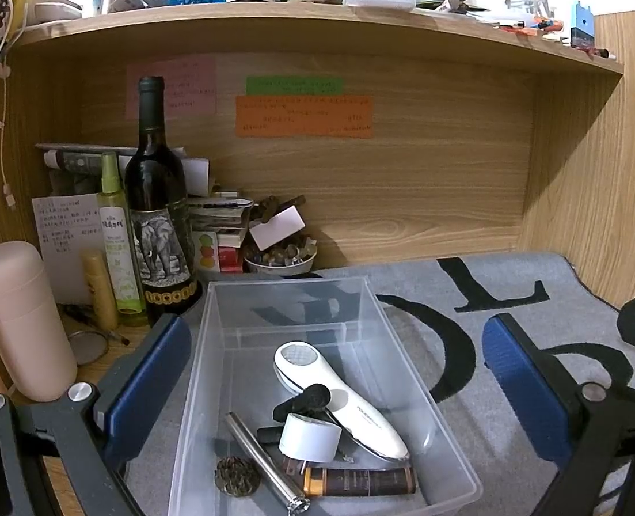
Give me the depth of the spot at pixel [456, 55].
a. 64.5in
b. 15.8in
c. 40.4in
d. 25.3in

b.

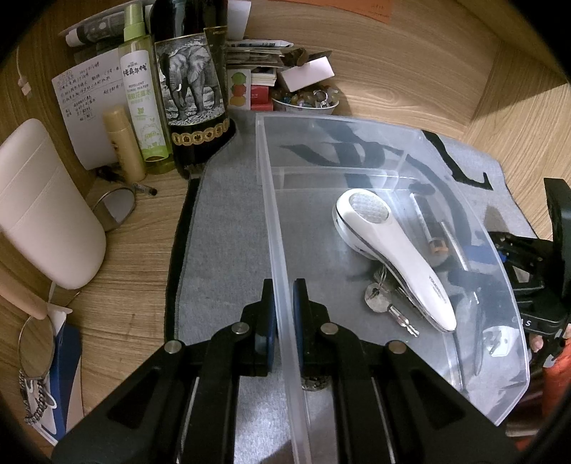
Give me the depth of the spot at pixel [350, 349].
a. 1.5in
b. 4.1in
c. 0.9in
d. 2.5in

d.

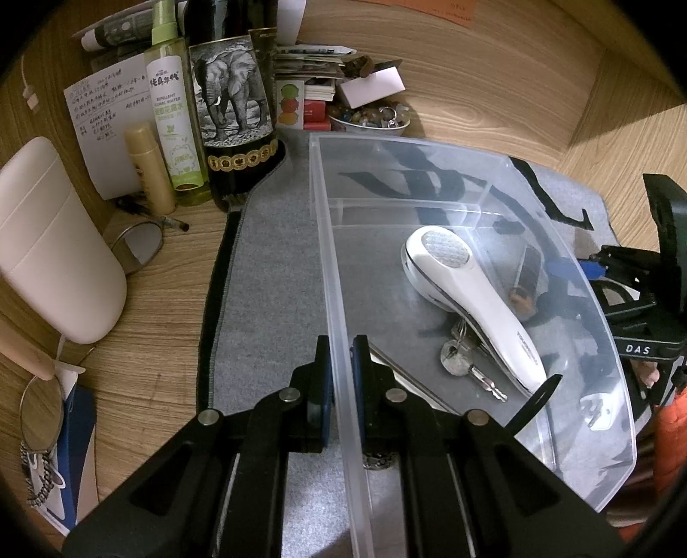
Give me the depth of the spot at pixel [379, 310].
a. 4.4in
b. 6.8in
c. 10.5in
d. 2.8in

b.

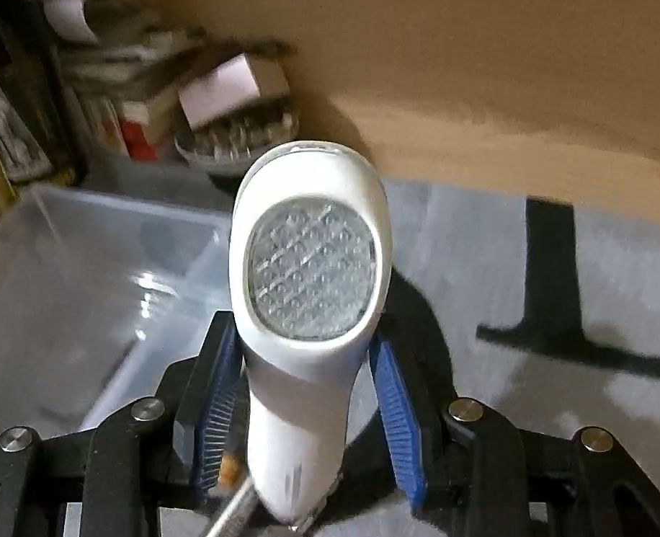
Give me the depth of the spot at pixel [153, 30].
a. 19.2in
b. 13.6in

b.

